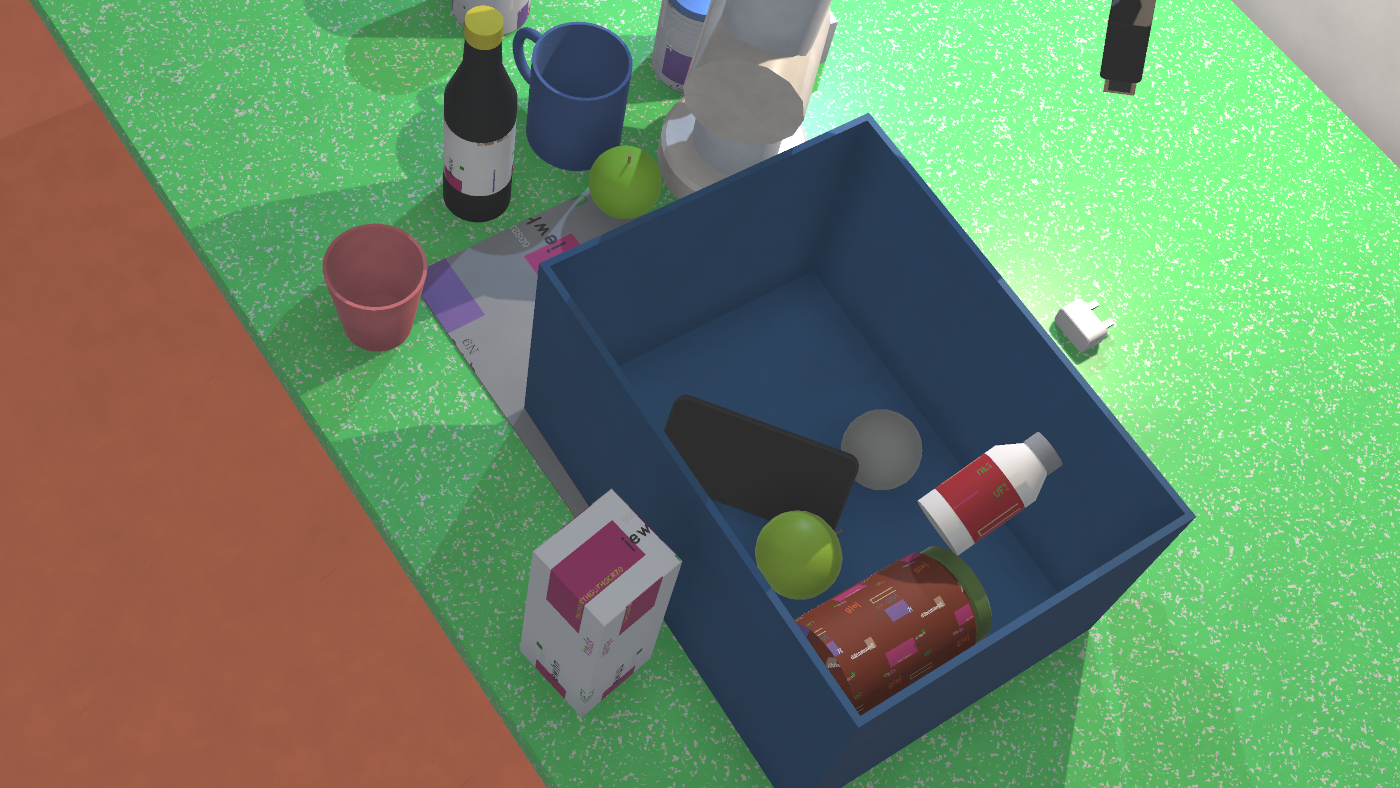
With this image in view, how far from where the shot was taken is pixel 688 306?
55.65 inches

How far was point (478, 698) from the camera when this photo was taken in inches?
86.21

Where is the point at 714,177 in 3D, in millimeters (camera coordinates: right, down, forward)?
(13, -193, 1505)

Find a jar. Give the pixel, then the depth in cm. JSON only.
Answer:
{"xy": [898, 625], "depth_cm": 118.6}

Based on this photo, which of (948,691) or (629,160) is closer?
(948,691)

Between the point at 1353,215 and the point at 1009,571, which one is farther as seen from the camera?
the point at 1353,215

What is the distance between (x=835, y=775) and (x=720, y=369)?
0.387 meters

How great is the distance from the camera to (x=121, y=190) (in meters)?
2.484

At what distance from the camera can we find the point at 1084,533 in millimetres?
1312

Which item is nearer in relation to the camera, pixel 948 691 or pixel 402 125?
pixel 948 691

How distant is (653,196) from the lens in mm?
1477

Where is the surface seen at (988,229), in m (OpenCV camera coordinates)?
(0.268, -0.153, 1.563)

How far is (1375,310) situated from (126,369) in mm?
1623

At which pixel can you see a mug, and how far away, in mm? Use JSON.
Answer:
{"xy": [580, 74], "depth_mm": 1542}

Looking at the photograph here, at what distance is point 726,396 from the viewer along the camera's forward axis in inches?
56.40

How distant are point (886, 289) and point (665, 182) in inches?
9.72

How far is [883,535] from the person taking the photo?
4.560 ft

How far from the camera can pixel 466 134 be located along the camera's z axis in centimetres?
138.1

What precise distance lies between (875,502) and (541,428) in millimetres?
284
